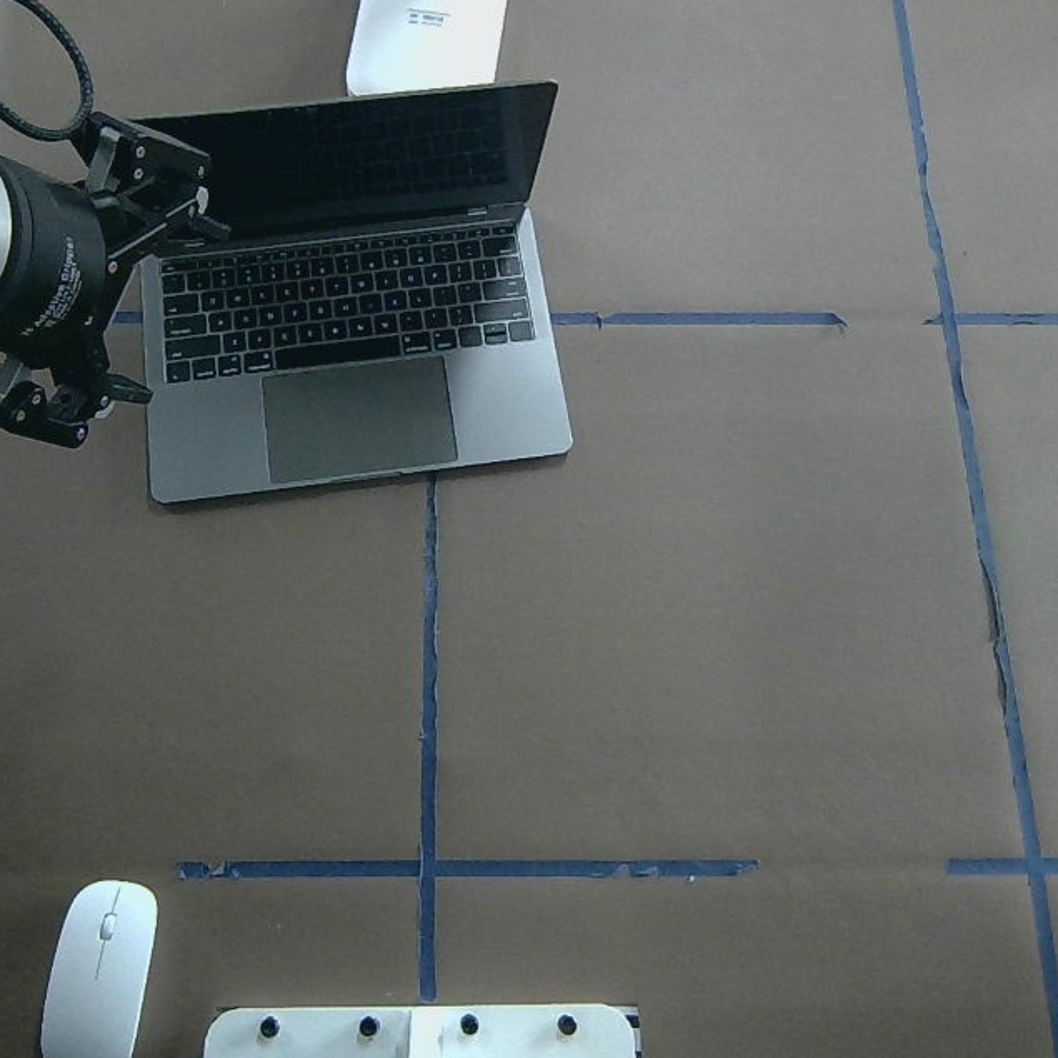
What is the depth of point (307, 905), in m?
0.747
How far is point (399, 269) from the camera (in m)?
0.900
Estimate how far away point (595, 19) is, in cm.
99.8
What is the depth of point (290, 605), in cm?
82.0
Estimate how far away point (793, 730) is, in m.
0.790
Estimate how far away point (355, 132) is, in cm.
90.8
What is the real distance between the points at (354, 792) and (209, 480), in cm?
24.4
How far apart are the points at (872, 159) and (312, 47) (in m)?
0.474
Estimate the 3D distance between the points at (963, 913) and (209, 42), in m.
0.871
